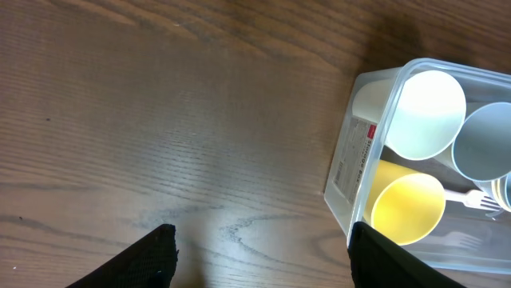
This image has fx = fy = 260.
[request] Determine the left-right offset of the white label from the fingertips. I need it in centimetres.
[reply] 9.8cm right
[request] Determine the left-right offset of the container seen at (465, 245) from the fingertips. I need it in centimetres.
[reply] 31.2cm right
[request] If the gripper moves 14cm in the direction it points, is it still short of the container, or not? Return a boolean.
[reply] true
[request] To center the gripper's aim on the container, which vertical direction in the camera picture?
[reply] down
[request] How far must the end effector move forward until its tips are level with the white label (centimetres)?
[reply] 15.7cm
